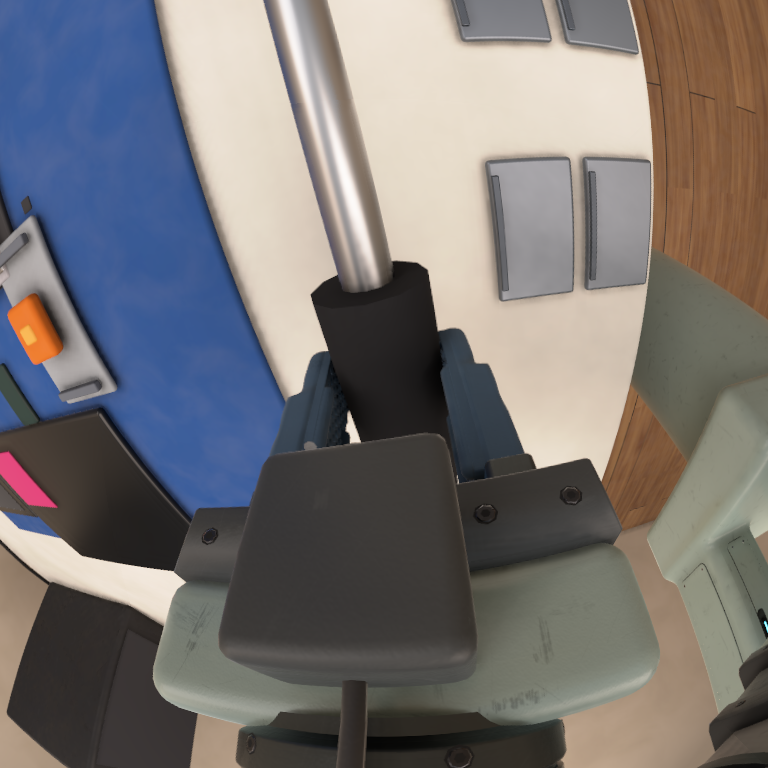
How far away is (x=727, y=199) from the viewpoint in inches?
29.23

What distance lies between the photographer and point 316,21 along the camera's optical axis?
67mm

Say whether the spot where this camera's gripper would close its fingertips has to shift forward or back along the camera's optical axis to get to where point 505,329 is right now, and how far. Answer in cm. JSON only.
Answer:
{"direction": "forward", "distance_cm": 10.5}

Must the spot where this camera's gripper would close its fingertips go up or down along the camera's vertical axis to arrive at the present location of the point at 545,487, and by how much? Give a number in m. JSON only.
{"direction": "down", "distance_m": 0.028}

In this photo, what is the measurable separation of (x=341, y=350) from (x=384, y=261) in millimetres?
34

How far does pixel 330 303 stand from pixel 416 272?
33 mm

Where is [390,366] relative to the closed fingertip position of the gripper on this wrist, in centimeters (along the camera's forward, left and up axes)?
(-3.4, 0.1, -0.2)

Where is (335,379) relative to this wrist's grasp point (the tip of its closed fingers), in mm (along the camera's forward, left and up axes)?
(-13, 23, -6)

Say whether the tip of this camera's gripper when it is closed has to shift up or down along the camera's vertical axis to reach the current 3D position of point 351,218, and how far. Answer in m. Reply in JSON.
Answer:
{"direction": "up", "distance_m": 0.044}

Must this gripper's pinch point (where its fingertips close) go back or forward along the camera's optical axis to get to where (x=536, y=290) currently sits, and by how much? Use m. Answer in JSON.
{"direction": "forward", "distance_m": 0.080}

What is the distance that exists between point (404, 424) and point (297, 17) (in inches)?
5.80

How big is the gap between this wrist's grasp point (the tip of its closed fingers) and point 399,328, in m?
0.042

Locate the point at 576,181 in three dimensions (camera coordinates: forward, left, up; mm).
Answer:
(195, -130, 136)

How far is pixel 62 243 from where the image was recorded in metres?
0.197

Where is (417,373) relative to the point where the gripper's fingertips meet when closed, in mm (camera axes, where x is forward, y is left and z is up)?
(-29, -9, -4)

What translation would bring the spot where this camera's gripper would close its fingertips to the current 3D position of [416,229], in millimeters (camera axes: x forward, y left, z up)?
(62, -18, 93)

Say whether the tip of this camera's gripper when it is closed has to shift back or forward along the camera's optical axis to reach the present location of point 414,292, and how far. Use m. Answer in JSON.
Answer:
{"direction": "back", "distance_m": 0.043}

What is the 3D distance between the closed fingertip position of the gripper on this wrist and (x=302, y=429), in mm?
58

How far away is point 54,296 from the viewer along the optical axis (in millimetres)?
211

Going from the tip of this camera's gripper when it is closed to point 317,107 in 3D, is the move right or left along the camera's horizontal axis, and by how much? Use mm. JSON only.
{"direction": "left", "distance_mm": 23}
